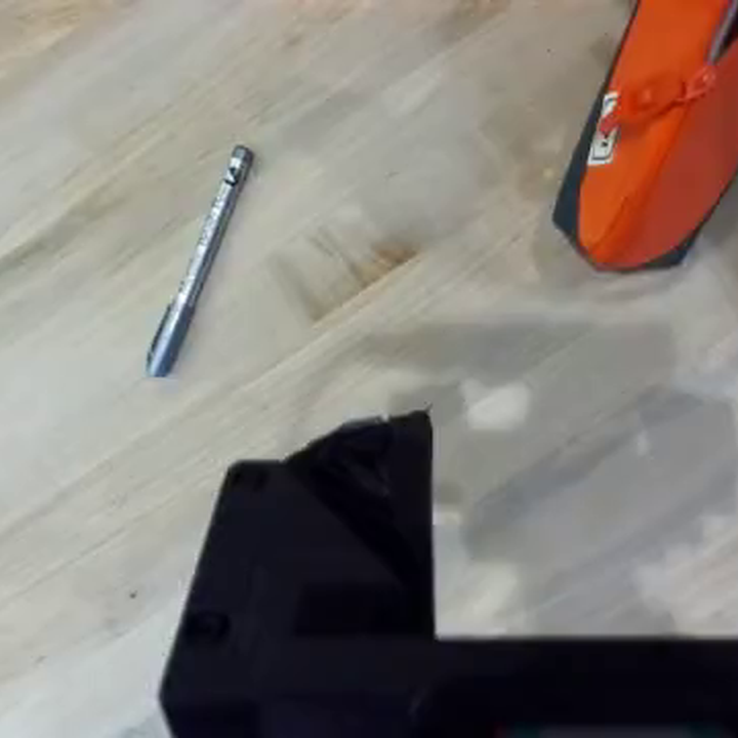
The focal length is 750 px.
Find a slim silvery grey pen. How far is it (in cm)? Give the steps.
Position in the image: (201, 261)
Edge pixels: (154, 375), (245, 147)
Apparent size = sqrt((245 - 154)**2 + (375 - 147)**2) = 245 px
Physical size ~ 14.3 cm
Depth = focal length * physical size / apparent size = 750 * 14.3 / 245 = 43.8 cm
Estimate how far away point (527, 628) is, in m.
0.425
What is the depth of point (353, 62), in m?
0.437
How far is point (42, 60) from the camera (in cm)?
44.8
